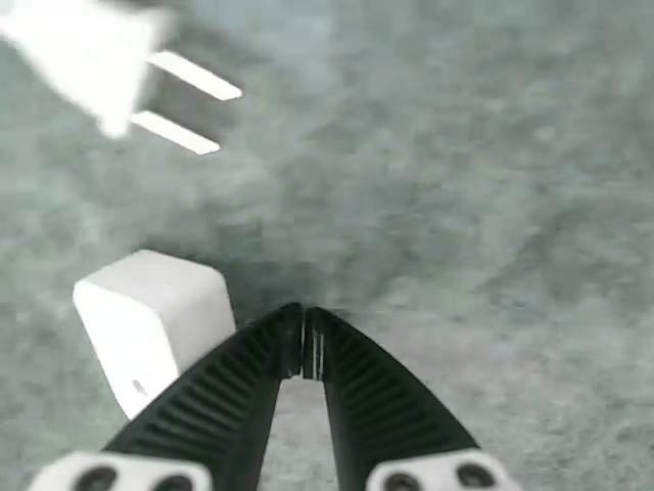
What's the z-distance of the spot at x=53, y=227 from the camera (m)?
0.112 meters
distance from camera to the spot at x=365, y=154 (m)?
0.102 meters
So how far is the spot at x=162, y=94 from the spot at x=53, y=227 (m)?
0.045 meters
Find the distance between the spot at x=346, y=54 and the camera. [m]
0.092 meters
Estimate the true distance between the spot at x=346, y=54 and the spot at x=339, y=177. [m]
0.026 meters
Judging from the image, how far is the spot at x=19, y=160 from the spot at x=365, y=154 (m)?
0.078 meters
